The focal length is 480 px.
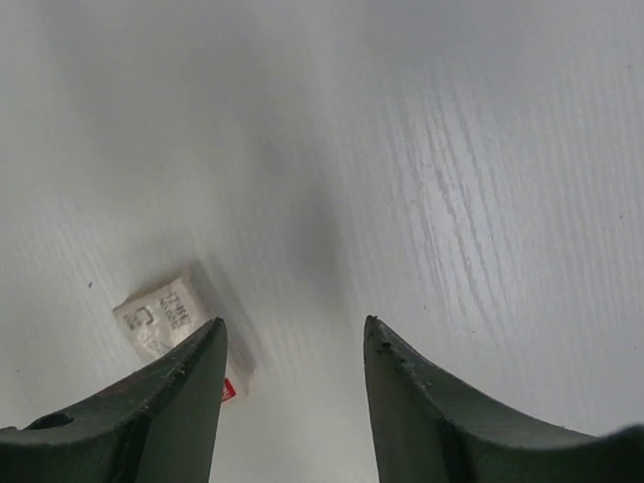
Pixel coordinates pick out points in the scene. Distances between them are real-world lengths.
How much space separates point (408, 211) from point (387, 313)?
0.041 metres

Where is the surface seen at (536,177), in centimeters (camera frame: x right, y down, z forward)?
(7.7, -2.3, 17.4)

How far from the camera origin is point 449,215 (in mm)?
177

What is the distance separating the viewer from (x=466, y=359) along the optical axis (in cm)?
19.0

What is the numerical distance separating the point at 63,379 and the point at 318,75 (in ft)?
0.524

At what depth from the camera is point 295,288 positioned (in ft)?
0.602

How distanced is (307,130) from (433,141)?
45 mm

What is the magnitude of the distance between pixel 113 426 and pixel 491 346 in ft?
0.517

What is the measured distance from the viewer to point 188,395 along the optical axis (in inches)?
3.67

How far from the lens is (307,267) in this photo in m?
0.182

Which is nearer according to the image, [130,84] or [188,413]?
[188,413]

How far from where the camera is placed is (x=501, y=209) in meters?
0.177

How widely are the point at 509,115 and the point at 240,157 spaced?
0.314 ft

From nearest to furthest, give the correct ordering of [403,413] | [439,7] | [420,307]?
[403,413] → [439,7] → [420,307]

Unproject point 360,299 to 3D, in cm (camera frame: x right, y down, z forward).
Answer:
(1.5, 2.2, 18.5)

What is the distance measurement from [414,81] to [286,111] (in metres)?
0.045

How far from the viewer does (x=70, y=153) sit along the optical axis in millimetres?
172

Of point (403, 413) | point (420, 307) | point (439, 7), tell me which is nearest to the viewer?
point (403, 413)

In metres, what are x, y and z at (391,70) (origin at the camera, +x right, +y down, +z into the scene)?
(0.024, -0.058, 0.166)

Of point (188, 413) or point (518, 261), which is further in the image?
point (518, 261)

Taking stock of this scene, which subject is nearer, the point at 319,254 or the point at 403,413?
the point at 403,413

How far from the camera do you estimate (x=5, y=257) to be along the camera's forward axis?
0.181 m

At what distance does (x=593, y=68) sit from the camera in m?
0.166
